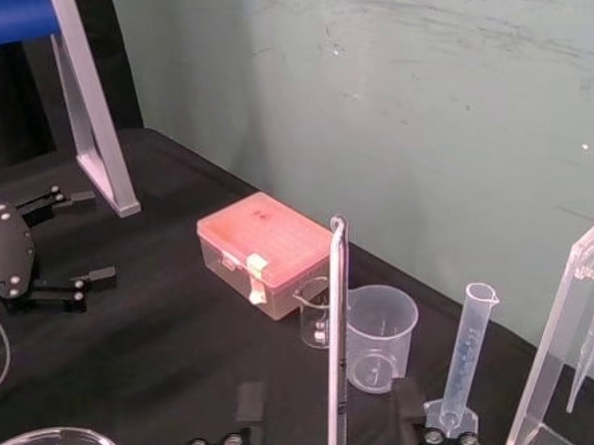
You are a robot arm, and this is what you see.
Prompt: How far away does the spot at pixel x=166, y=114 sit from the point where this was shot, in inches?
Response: around 55.2 inches

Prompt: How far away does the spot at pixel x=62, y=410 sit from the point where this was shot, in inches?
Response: around 16.0 inches

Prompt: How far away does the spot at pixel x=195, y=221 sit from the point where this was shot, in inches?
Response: around 24.2 inches

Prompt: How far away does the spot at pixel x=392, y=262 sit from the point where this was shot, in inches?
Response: around 37.6 inches

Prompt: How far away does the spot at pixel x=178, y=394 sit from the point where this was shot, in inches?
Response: around 16.4 inches

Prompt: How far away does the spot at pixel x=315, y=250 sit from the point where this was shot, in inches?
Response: around 18.6 inches

